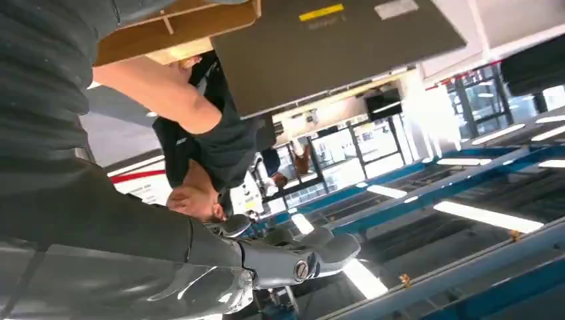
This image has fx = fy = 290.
viewer distance to the spot at (184, 15) (cm) ... 32.4
